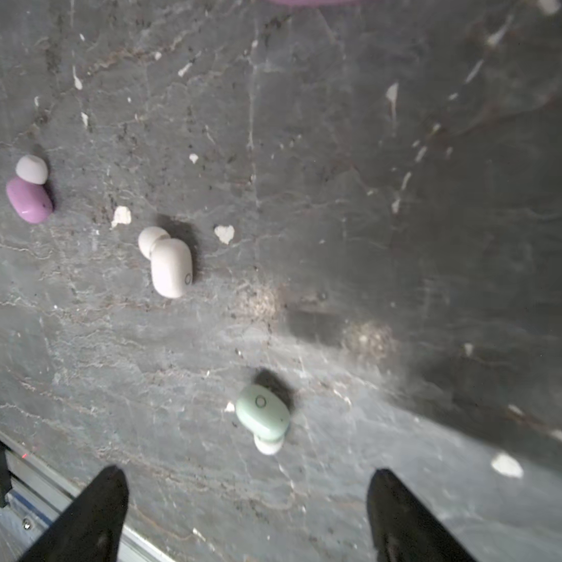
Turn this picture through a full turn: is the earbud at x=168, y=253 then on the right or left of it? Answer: Left.
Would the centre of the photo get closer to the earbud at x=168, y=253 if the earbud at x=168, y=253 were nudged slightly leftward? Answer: No.
